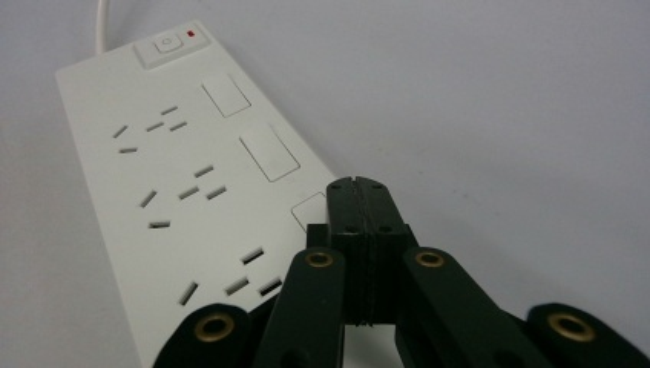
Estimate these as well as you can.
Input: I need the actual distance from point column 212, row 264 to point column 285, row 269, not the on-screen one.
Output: 2.5cm
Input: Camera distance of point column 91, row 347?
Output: 12.1cm
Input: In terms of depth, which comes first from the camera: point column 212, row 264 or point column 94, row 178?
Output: Point column 212, row 264
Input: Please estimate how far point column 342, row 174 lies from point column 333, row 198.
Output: 6.6cm
